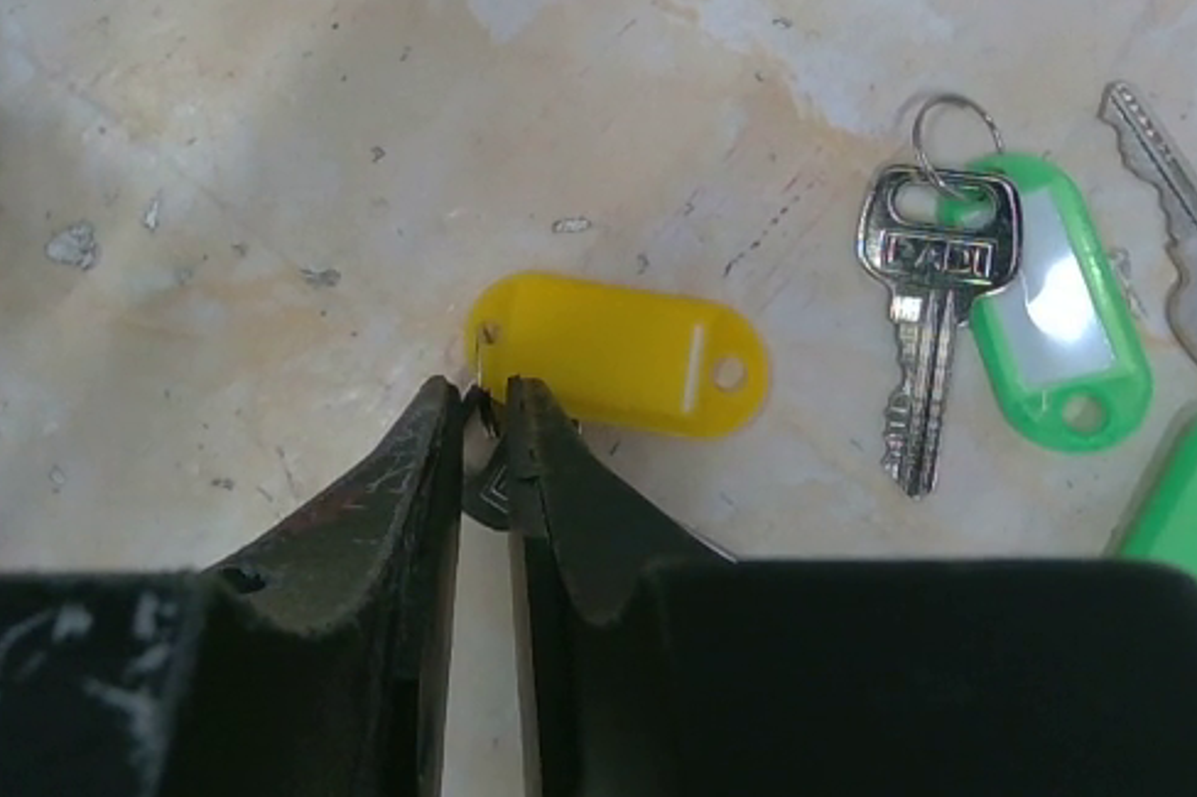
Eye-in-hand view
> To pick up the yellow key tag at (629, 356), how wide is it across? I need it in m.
0.021 m
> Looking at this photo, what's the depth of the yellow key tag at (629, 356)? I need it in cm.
15.5 cm
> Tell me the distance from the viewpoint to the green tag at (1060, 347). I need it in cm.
15.0 cm
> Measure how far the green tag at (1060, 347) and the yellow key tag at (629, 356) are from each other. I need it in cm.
6.8 cm
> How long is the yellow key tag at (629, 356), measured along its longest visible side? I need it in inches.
2.0 in
